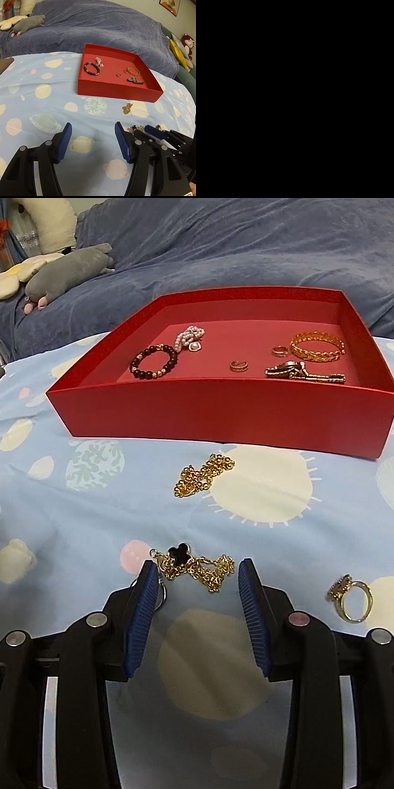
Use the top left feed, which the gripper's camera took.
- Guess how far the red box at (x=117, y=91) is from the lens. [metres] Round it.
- The red box at (x=117, y=91) sits about 0.22 m away.
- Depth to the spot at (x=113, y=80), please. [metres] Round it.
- 0.29 m or so.
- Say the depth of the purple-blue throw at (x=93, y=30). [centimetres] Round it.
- Approximately 72 cm.
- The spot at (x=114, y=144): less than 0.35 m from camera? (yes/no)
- yes
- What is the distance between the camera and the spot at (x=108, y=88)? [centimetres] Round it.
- Approximately 21 cm.
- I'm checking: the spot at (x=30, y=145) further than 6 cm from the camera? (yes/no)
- yes
